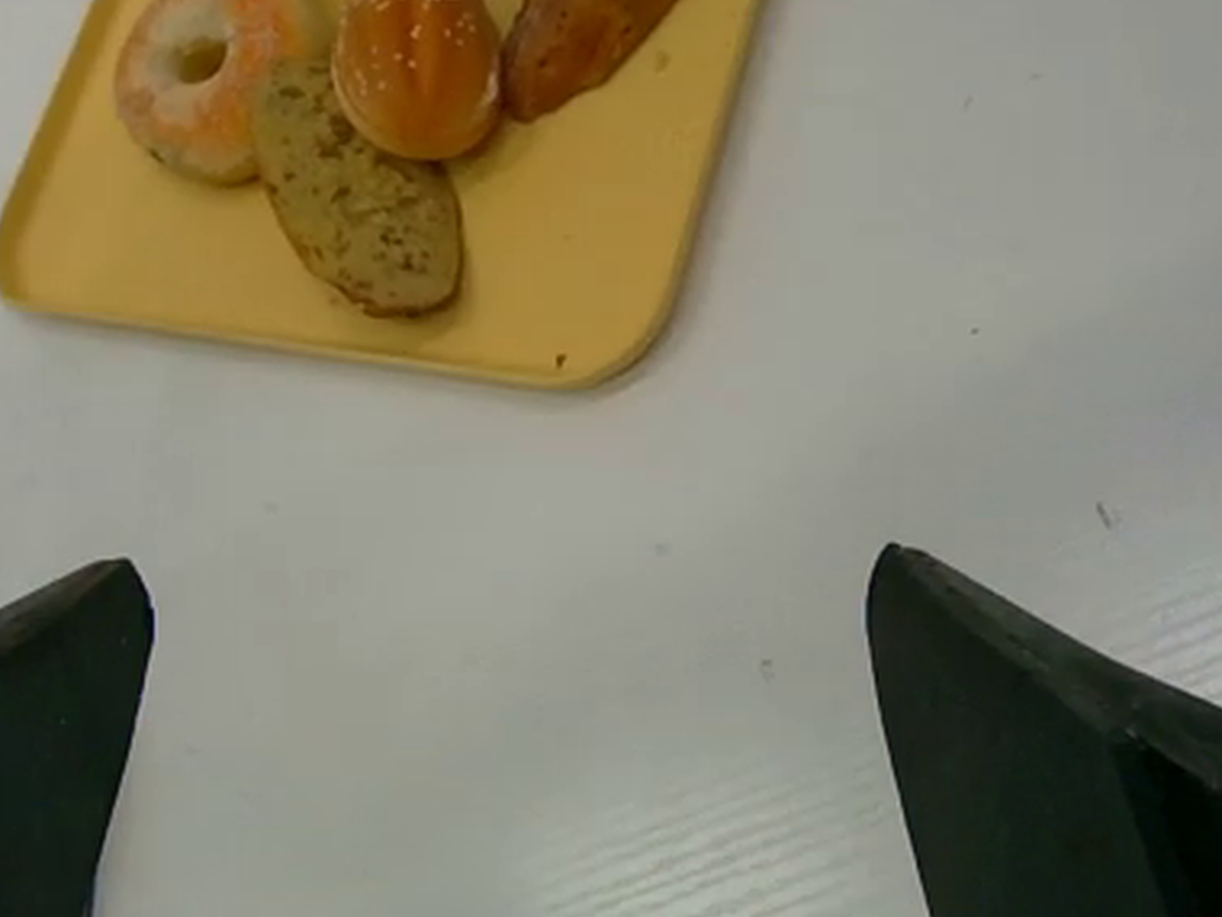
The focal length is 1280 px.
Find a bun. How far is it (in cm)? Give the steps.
Location: (419, 43)
Opposite edges: (336, 54), (496, 54)
Span in pixels = 496 - 336 = 160 px
True span ≈ 5.1 cm
Distance from the camera = focal length · true span / span in pixels = 1280 · 5.1 / 160 = 40.8 cm
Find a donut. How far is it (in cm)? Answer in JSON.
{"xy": [197, 59], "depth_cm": 46.8}
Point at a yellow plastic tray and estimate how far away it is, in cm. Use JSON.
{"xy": [583, 197], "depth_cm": 40.1}
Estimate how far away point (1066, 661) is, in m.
0.105
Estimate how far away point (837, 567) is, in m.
0.327
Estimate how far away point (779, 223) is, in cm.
36.9
